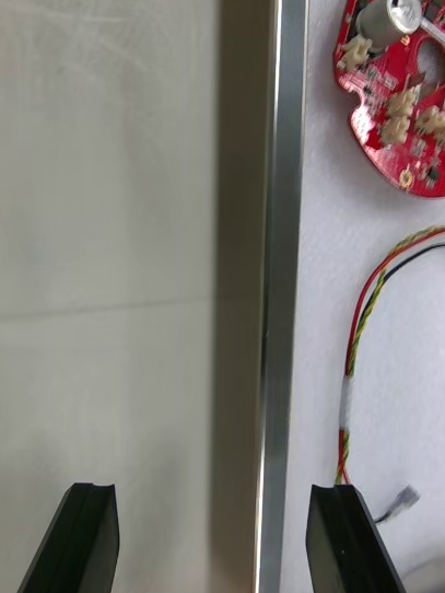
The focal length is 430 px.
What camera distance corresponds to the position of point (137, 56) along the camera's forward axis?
141 millimetres

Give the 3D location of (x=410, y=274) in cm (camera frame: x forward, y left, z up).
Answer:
(21.3, -9.3, 1.1)

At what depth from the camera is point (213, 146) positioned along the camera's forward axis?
158 mm

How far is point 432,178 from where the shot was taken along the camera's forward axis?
195 millimetres

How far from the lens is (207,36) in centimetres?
14.9

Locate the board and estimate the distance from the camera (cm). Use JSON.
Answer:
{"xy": [414, 123], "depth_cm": 18.7}

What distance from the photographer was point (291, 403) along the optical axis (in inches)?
7.83

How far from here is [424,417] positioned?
0.240m

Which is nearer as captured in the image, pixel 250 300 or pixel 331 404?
pixel 250 300

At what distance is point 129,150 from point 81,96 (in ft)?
0.073

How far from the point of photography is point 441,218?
0.700ft

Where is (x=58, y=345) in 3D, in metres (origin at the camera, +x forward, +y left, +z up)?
(0.151, 0.058, -0.017)

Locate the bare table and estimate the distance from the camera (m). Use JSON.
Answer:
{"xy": [92, 155], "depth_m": 0.142}

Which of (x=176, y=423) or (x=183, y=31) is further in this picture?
(x=176, y=423)

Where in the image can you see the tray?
(288, 155)

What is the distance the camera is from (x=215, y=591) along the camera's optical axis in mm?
204

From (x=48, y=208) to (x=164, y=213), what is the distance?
40 millimetres

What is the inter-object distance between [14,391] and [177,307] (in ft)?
0.208

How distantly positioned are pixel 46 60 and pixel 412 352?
0.208 m

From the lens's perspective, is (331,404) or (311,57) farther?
(331,404)
